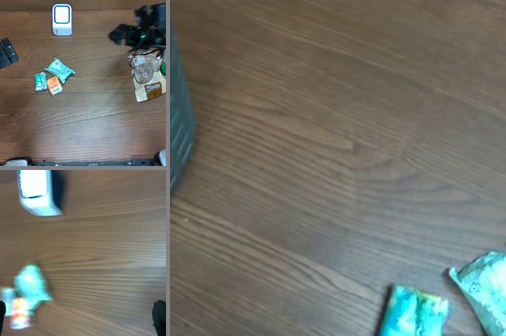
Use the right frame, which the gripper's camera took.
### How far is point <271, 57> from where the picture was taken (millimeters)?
Approximately 482 millimeters.

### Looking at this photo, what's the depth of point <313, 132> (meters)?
Approximately 0.459 meters.

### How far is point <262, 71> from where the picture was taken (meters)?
Approximately 0.476 meters.

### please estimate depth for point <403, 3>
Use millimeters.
Approximately 512 millimeters.

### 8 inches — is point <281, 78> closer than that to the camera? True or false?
False.

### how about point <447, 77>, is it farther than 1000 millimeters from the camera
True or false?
False.

